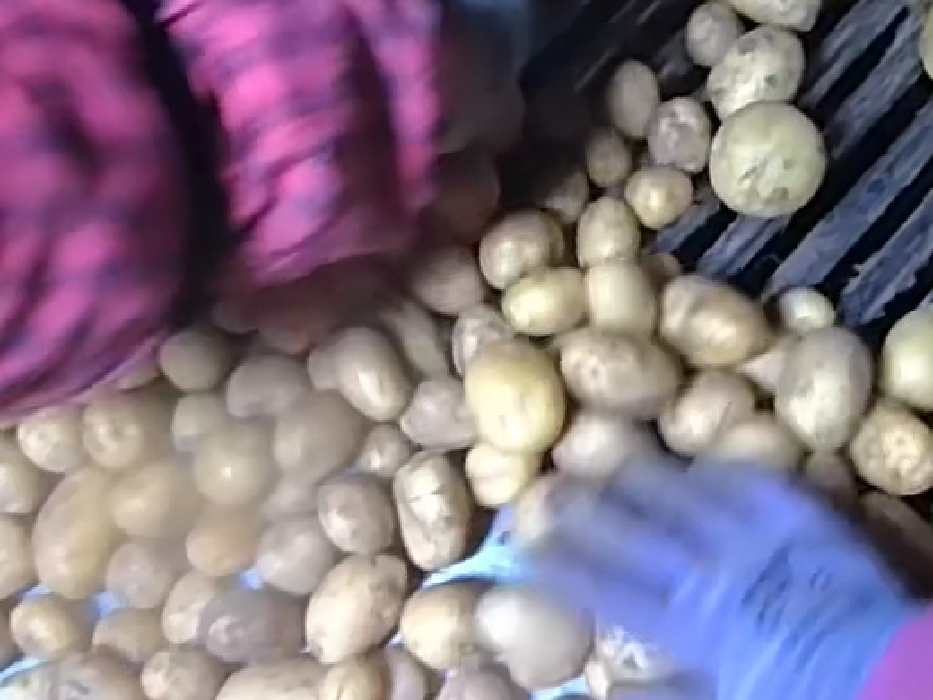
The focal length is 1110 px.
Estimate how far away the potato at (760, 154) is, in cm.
52.6
